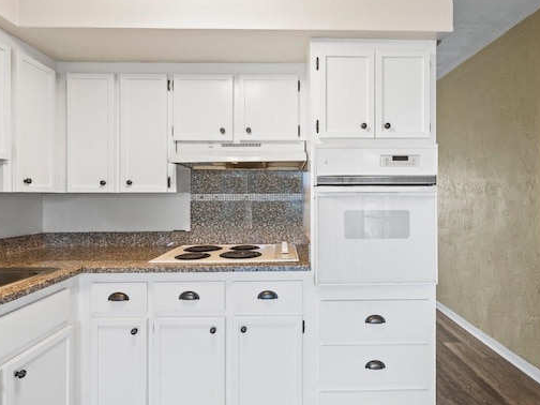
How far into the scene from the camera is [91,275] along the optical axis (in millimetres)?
2082

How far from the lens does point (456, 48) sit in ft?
11.4

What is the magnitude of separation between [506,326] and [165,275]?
2.69 m

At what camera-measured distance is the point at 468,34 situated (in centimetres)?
316

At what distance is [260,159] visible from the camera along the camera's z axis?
7.45 ft

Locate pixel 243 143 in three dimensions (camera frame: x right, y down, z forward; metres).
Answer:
(-0.16, -0.37, 2.46)

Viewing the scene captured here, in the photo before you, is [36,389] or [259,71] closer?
[36,389]

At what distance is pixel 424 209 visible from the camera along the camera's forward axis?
1999 mm

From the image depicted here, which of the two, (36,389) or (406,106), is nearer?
(36,389)

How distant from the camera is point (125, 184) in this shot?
2505mm

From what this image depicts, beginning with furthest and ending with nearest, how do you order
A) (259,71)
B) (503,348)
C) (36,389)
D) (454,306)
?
(454,306)
(503,348)
(259,71)
(36,389)

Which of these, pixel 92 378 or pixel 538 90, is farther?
pixel 538 90

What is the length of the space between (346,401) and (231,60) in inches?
81.0

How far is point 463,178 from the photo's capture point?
3817 millimetres

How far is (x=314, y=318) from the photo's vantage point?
205cm

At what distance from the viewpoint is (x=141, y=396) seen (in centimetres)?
206

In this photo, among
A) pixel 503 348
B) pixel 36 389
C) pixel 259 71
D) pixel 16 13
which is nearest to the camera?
pixel 36 389

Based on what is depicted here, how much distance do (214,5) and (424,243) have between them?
63.1 inches

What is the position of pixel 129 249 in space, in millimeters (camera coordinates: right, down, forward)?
(-938, 313, 2697)

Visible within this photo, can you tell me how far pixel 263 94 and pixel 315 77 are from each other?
47 centimetres

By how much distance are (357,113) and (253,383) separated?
59.6 inches

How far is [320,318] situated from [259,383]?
46 cm

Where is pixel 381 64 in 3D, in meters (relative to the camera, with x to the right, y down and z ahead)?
(0.59, -0.73, 2.06)
